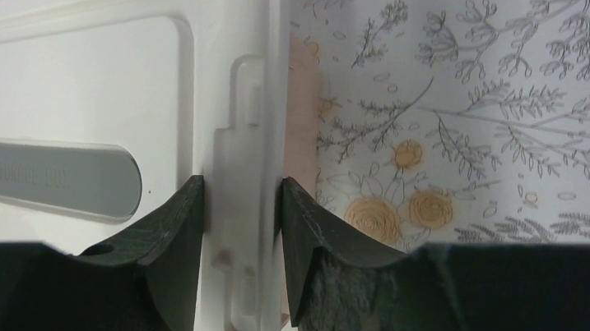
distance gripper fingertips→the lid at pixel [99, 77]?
roughly 88 millimetres
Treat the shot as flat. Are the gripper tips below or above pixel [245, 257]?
above
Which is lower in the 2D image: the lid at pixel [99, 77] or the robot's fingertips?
the robot's fingertips
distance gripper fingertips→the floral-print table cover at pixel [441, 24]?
roughly 187 millimetres
